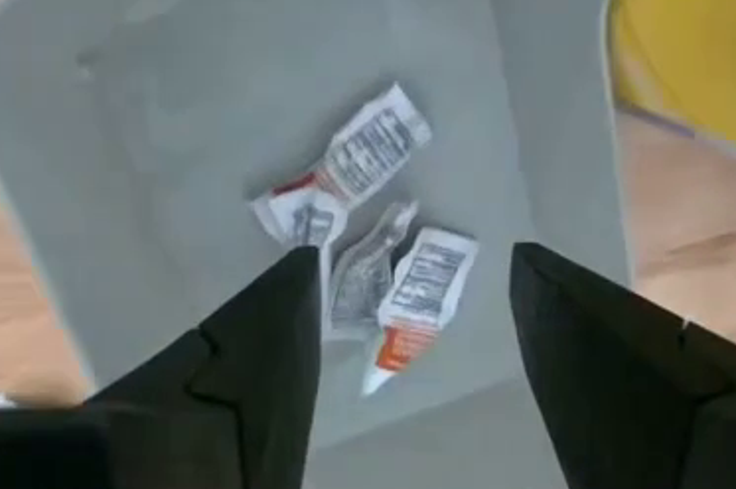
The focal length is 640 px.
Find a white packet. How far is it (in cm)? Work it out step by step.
Pixel: (419, 304)
Edge pixels: (387, 379), (450, 232)
Apparent size = √((450 − 387)² + (379 − 232)²) = 160 px
Physical size ≈ 6.1 cm
Distance from the camera = focal length × physical size ÷ apparent size = 640 × 6.1 ÷ 160 = 24.4 cm
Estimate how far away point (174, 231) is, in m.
0.21
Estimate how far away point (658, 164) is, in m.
0.24
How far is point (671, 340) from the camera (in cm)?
7.0
